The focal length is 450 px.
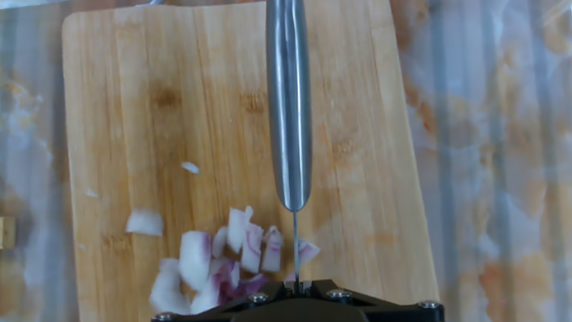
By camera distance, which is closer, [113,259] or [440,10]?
[113,259]

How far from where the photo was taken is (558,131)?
338 millimetres

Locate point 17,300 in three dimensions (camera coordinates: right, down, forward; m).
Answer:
(-0.184, 0.096, 0.315)

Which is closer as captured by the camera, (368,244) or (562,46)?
(368,244)

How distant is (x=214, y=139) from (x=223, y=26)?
0.271 ft

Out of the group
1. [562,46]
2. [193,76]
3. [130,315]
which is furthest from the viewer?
[562,46]

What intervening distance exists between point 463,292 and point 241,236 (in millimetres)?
165

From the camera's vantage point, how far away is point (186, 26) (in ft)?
1.07

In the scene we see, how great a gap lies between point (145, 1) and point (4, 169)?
6.18 inches

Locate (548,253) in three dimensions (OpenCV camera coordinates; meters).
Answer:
(0.192, 0.068, 0.324)

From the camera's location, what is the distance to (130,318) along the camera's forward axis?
29.7 cm

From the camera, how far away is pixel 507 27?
0.35 metres

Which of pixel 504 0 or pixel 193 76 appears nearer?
pixel 193 76

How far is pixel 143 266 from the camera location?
11.86 inches

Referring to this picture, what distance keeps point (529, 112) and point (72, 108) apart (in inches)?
13.09

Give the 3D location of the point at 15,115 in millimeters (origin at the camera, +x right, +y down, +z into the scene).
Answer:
(-194, -33, 333)

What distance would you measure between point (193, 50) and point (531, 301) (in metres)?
0.30

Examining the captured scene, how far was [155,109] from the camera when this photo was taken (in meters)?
0.32

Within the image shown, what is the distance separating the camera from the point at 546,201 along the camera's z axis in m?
0.33

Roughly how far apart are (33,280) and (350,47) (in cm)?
27.5

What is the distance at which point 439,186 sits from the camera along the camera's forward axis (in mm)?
330

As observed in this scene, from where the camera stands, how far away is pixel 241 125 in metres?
0.32

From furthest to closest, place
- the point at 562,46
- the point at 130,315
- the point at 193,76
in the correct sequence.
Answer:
the point at 562,46
the point at 193,76
the point at 130,315
